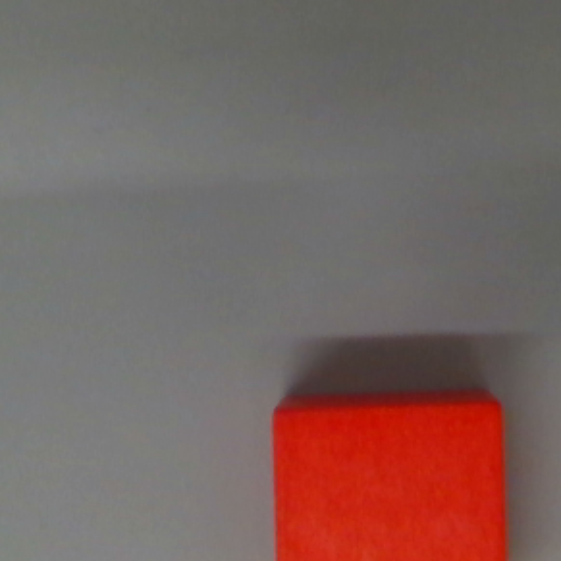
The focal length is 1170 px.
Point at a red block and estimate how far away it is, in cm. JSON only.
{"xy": [388, 480], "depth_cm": 22.5}
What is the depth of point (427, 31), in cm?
24.0
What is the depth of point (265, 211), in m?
0.24
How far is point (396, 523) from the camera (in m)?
0.23
